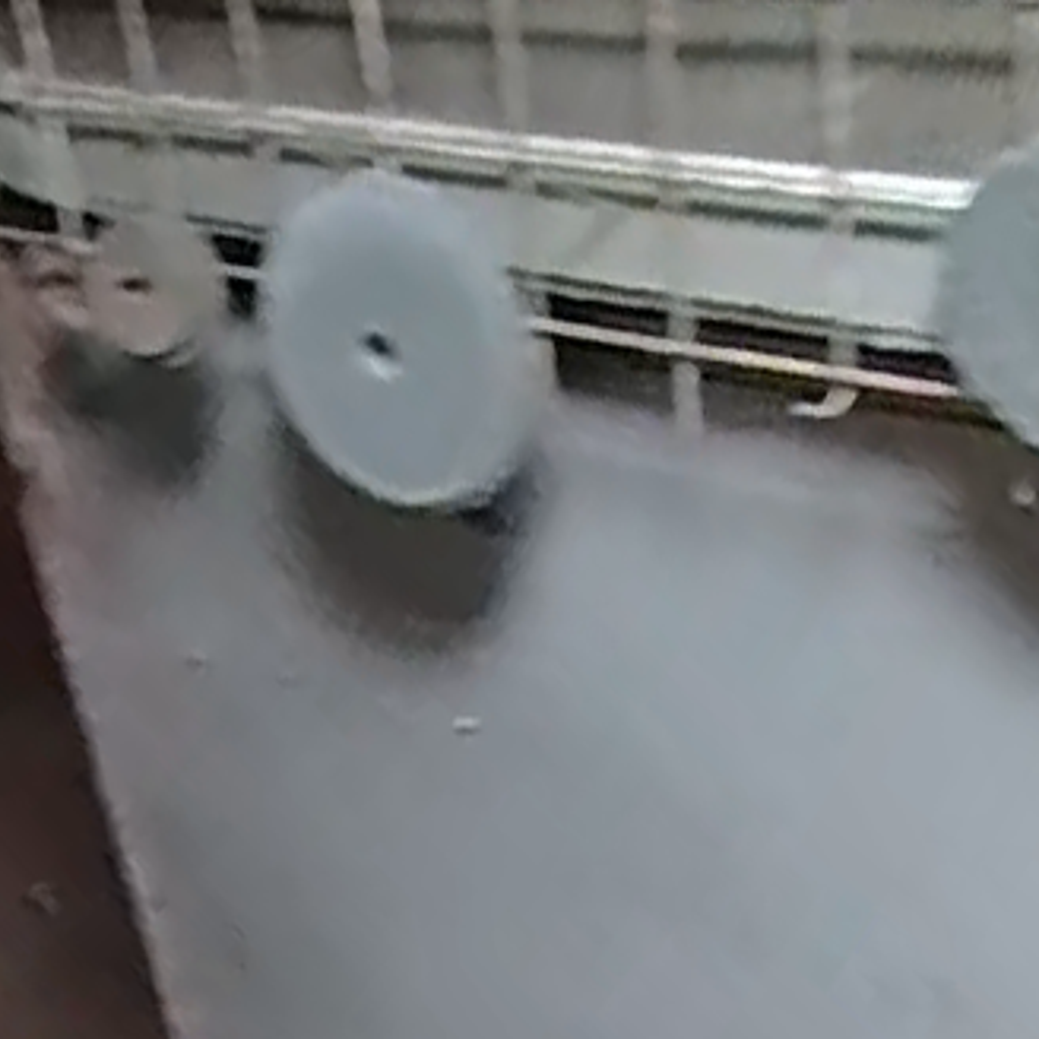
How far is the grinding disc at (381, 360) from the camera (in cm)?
64.8
